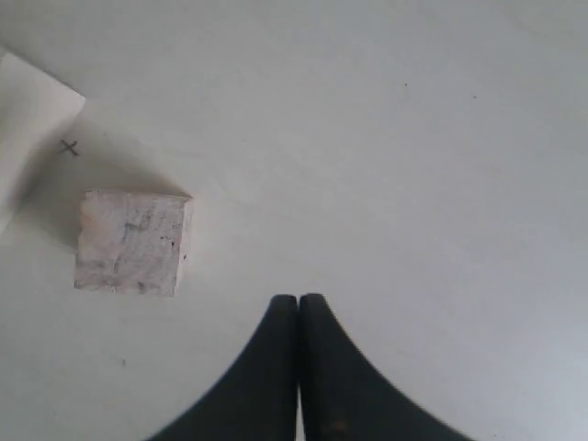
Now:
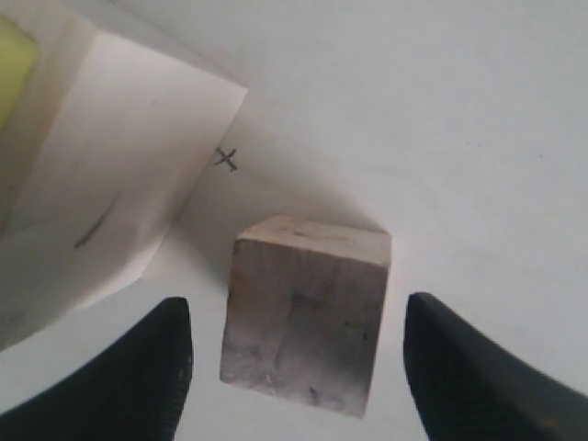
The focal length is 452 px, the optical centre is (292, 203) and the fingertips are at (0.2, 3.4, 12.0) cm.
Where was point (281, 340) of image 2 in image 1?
[118, 254]
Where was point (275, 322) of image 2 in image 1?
[113, 243]
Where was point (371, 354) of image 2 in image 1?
[177, 254]
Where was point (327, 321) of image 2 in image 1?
[148, 237]
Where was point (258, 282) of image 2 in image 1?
[102, 217]
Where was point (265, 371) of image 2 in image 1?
[107, 276]
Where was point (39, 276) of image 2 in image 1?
out of view
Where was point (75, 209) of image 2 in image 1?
out of view
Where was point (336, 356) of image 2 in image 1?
[155, 259]
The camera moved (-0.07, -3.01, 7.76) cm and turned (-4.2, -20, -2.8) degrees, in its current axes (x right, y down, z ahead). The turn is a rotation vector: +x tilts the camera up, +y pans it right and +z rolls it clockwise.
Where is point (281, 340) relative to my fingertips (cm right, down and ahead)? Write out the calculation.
In image 1: (118, 254)
Lens distortion: small
Without the rotation = (118, 254) rotated by (4.2, 20, 2.8) degrees = (283, 214)
Parallax in y = 214 - 340 = -126 px
Pixels from centre = 214 - 203 = 11 px
Depth = (focal length * move down - pixels from centre * move ahead) / parallax = (452 * (-3.01) - 11 * 7.76) / (-126) = (-1360.52 - 85.36) / (-126) = -1445.88 / (-126) = 11.5 cm
Right of the camera = (x - centre x) * depth / focal length = (281 - 292) * 11.5 / 452 = -0.3 cm
Down from the camera = (y - centre y) * depth / focal length = (340 - 203) * 11.5 / 452 = 3.5 cm
From the fingertips = (right, down, depth) - fingertips = (-0.3, 3.5, 11.5) - (0.2, 3.4, 12.0) = (-0.5, 0.1, -0.5) cm
Between the fingers? yes
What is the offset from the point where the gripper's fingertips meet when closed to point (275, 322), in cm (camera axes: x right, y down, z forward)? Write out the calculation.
In image 1: (113, 243)
Lens distortion: small
Without the rotation = (113, 243) rotated by (4.2, 20, 2.8) degrees = (279, 203)
Parallax in y = 203 - 322 = -119 px
Pixels from centre = 203 - 203 = 0 px
Depth = (focal length * move down - pixels from centre * move ahead) / parallax = (452 * (-3.01) - 0 * 7.76) / (-119) = (-1360.52 - 0) / (-119) = -1360.52 / (-119) = 11.4 cm
Right of the camera = (x - centre x) * depth / focal length = (275 - 292) * 11.4 / 452 = -0.4 cm
Down from the camera = (y - centre y) * depth / focal length = (322 - 203) * 11.4 / 452 = 3.0 cm
From the fingertips = (right, down, depth) - fingertips = (-0.4, 3.0, 11.4) - (0.2, 3.4, 12.0) = (-0.6, -0.4, -0.6) cm
Between the fingers? yes
